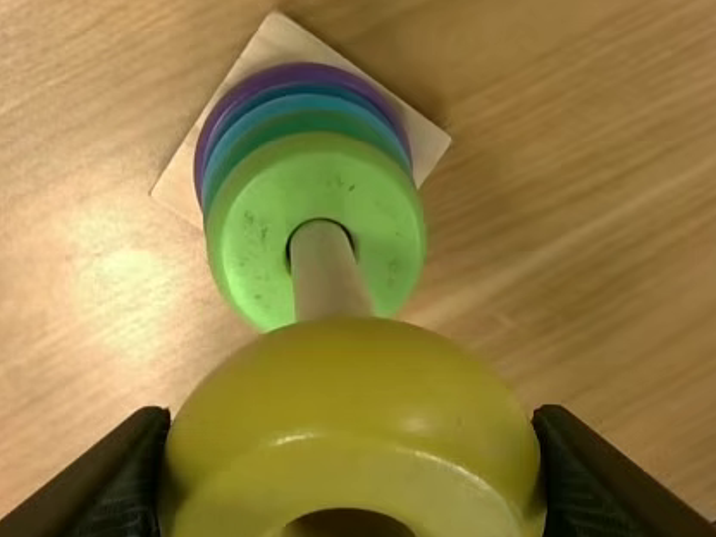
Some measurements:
From the camera, how far is the surface at (364,427)? A rough figure will do. Say it as you would aloud.
Three inches
What is the distance between the camera and the surface at (214,102)? A rough figure will do. Say it as you would aloud.
Nine inches
Going by depth from the camera, is the surface at (685,265) the nearer one relative to the surface at (217,2)? Reply YES or NO.
NO
